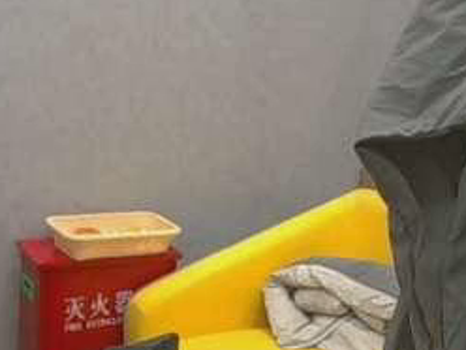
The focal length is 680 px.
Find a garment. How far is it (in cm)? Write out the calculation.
Location: (324, 303)
Opposite edges: (318, 347), (338, 259)
Size in pixels = sqrt((338 - 318)**2 + (347 - 259)**2) = 90 px
Physical size ~ 21.9 cm
Distance from the camera = focal length * physical size / size in pixels = 680 * 21.9 / 90 = 165.5 cm
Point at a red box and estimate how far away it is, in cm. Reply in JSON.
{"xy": [74, 300], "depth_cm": 149.9}
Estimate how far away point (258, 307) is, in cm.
161.8
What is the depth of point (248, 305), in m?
1.61
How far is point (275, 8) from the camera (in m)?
1.76
